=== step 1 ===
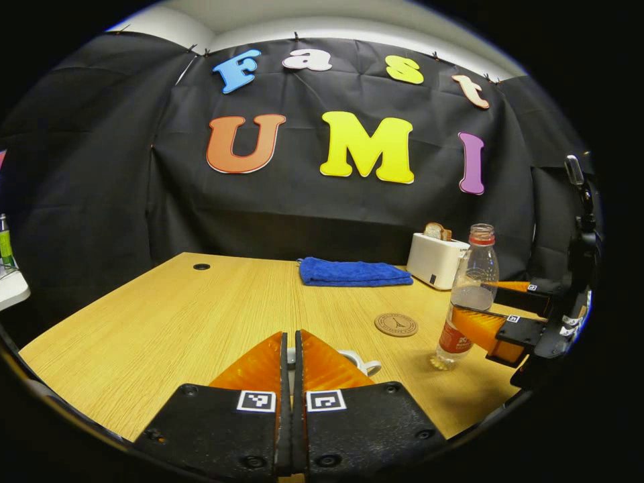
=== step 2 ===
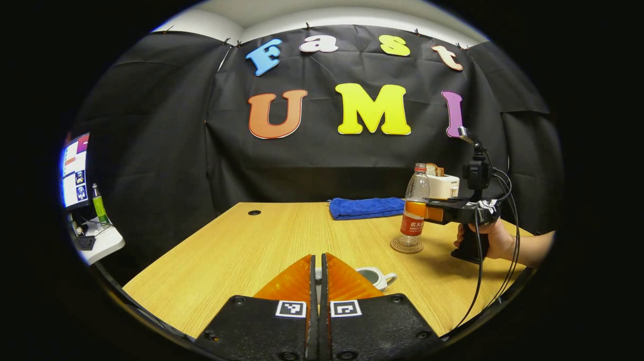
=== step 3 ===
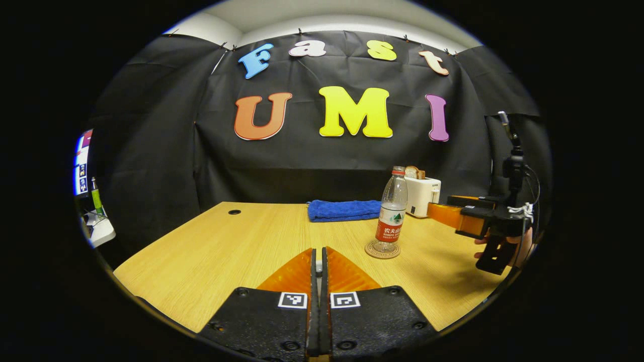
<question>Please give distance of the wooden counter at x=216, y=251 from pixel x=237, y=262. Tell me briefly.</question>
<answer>It's about 0.077 m.</answer>
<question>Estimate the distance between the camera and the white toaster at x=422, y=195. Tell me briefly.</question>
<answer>Looks like 0.499 m.</answer>
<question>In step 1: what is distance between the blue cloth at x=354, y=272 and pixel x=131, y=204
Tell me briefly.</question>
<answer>I'd say 0.865 m.</answer>
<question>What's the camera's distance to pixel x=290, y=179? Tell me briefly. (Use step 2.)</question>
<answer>Looks like 0.775 m.</answer>
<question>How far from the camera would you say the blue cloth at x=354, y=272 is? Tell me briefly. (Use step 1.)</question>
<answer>The depth is 0.613 m.</answer>
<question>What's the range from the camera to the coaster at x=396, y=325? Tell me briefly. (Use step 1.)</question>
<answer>About 0.371 m.</answer>
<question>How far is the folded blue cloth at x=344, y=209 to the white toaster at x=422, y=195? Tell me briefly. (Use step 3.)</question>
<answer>Close to 0.302 m.</answer>
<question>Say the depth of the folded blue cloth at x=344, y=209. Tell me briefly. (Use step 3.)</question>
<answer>0.583 m.</answer>
